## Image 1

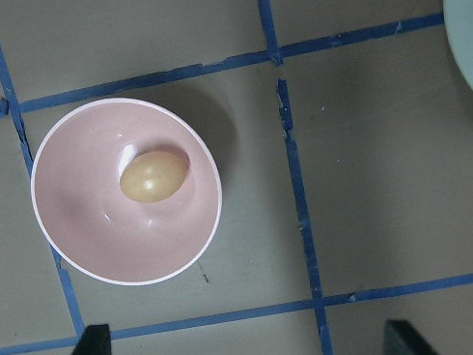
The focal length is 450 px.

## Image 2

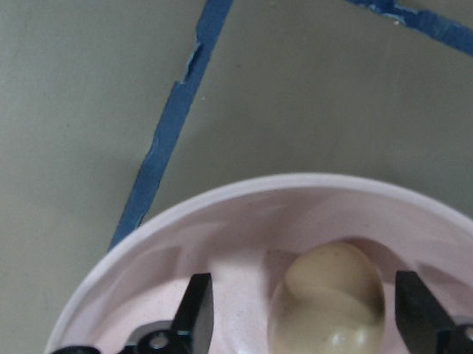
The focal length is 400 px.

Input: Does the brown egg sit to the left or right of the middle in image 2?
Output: Right
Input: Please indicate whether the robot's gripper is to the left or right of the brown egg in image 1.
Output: Right
